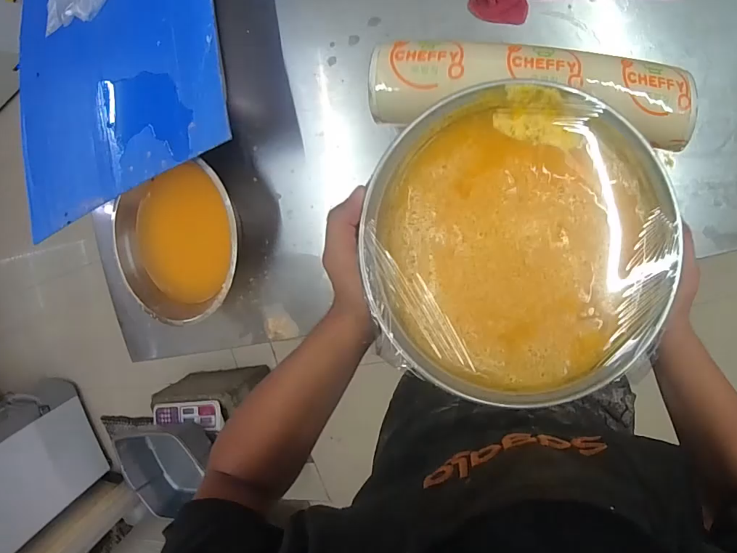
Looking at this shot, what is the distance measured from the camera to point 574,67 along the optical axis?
341 millimetres

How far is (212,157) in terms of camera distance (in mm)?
565

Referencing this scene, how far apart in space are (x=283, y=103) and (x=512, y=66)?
0.28 meters

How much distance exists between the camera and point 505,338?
323mm

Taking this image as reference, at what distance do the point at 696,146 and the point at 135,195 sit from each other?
71.1 cm

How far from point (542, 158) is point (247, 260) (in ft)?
1.30

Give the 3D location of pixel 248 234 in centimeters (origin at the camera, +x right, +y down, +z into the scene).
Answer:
(-15.7, -5.3, 56.4)

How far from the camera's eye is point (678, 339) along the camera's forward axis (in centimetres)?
28.2

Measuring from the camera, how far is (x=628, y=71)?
0.33m

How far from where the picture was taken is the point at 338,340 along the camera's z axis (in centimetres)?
34.8

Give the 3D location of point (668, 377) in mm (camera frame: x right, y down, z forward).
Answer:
(242, 86, 300)

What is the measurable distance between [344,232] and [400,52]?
0.20 metres

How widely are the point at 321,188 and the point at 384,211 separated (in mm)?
203

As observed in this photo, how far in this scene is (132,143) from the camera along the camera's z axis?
47.2cm

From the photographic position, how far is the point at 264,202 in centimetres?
54.6

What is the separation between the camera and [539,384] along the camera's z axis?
0.31 m

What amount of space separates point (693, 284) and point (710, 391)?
0.09 m

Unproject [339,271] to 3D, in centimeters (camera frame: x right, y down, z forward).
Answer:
(-2.0, -0.4, 31.5)
